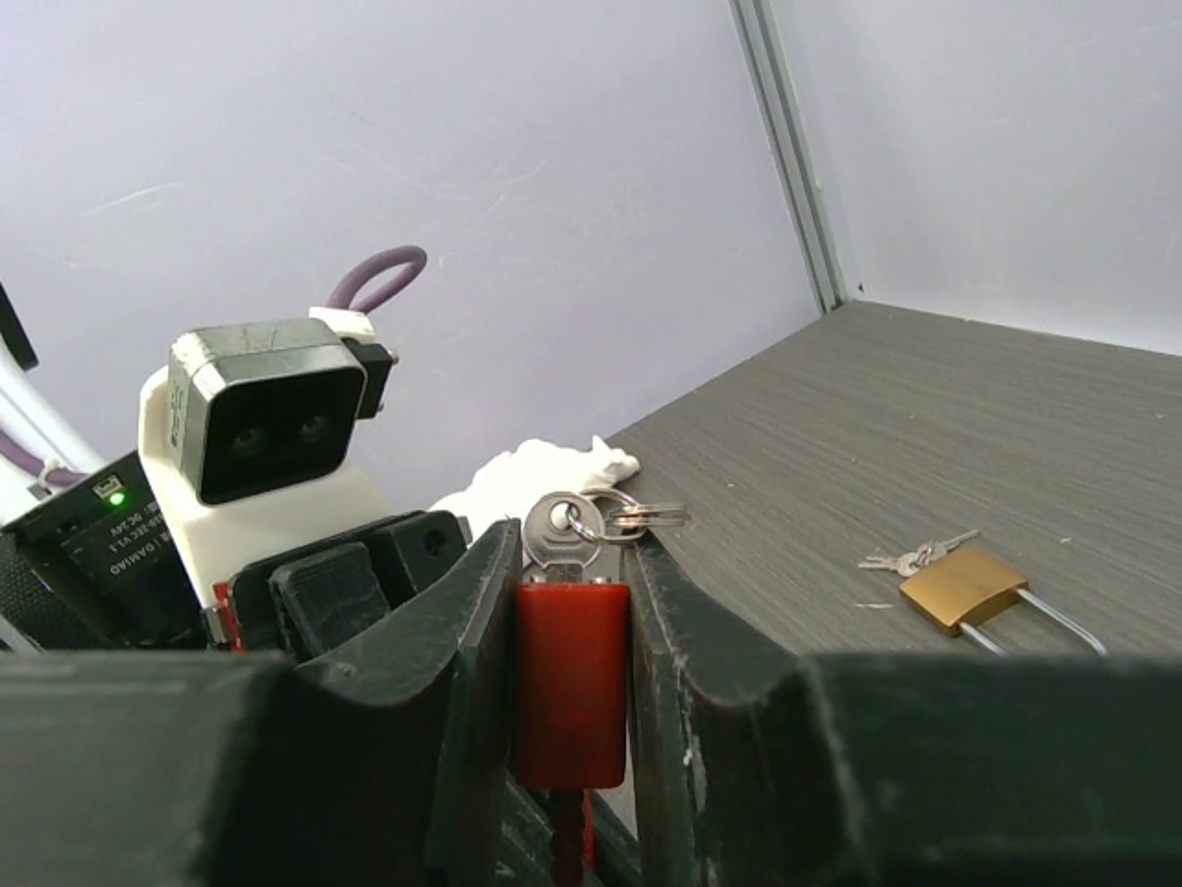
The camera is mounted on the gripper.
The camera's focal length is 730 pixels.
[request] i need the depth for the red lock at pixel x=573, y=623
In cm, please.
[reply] 11 centimeters
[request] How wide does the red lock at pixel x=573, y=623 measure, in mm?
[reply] 17 millimeters
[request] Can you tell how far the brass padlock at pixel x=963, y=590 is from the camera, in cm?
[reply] 43 centimeters
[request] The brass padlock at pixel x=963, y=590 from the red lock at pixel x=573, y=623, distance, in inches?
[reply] 16 inches
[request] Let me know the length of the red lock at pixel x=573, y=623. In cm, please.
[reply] 3 centimeters
